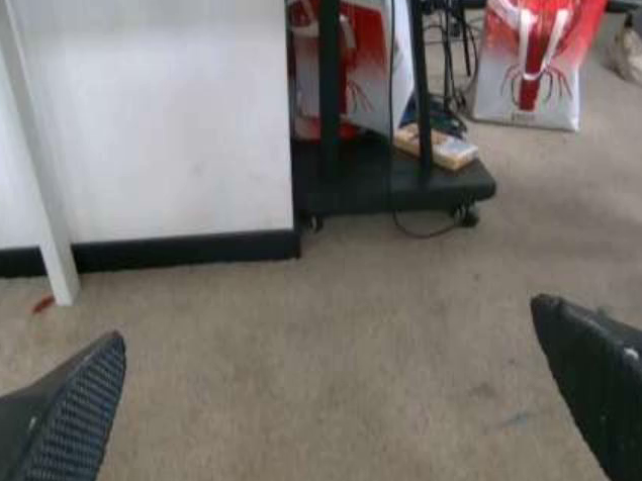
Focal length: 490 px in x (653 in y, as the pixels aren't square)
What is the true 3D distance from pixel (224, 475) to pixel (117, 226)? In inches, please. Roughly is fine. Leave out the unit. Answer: 19
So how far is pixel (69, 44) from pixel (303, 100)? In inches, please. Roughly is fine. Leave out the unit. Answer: 20
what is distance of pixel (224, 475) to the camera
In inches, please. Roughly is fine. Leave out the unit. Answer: 23
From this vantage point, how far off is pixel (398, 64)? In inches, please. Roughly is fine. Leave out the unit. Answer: 40
